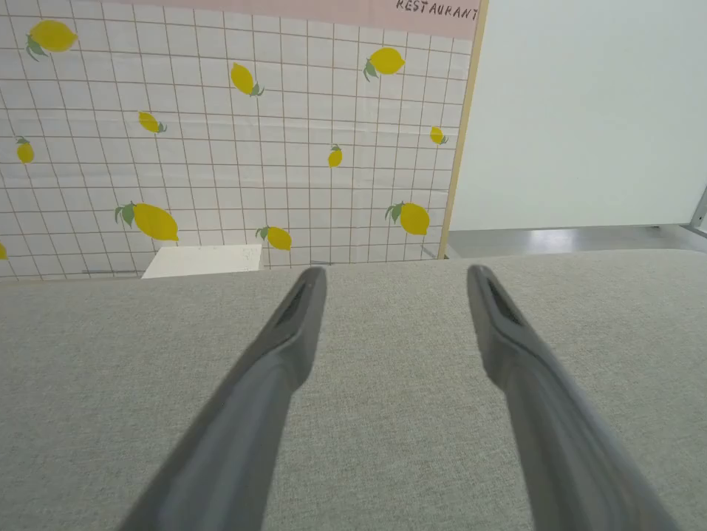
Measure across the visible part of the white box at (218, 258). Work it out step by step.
Real size ≈ 23.3 cm
Edges: (150, 263), (261, 255)
Size in pixels = √((261 − 150)² + (263 − 255)²) = 111 px
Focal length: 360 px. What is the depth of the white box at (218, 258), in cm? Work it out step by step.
Distance = focal length × real size ÷ size in pixels = 360 × 23.3 ÷ 111 = 75.6 cm
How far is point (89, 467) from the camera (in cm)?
18.9
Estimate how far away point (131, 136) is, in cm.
70.9
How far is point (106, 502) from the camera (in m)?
0.174
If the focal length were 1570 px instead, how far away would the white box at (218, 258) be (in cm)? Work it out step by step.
Distance = focal length × real size ÷ size in pixels = 1570 × 23.3 ÷ 111 = 329.6 cm
